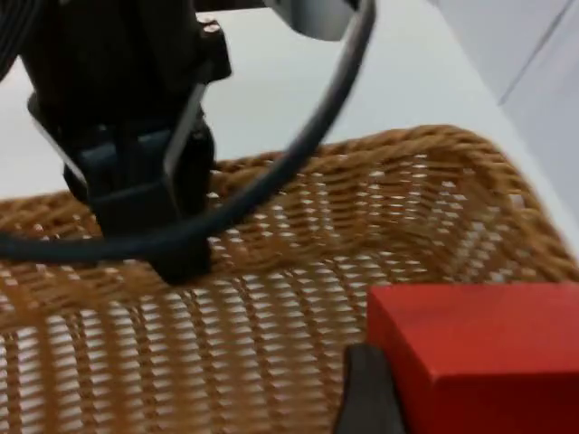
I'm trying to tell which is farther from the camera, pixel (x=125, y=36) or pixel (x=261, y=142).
Pixel (x=261, y=142)

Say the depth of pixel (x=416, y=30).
730 millimetres

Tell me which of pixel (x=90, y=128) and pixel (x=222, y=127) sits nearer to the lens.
Pixel (x=90, y=128)

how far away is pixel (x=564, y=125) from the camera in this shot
600 millimetres

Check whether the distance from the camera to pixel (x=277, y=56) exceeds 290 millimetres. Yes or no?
Yes

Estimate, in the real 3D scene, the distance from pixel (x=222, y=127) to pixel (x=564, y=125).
369 millimetres

